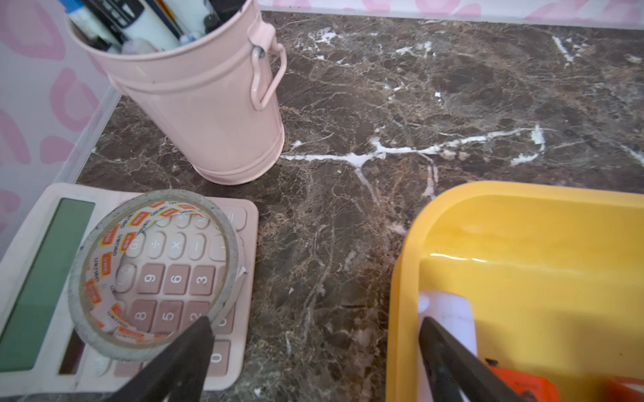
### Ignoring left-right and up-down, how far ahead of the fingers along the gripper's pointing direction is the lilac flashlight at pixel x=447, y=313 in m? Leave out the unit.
0.025

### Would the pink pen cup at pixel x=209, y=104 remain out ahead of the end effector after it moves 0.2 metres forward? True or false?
False

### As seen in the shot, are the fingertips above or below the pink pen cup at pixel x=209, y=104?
Below

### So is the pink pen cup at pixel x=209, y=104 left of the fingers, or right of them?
left

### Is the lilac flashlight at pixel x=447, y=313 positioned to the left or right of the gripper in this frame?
right

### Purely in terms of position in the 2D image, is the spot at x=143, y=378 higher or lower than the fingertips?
Lower

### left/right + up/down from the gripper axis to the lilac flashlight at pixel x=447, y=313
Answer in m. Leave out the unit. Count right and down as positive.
[0.076, 0.024]

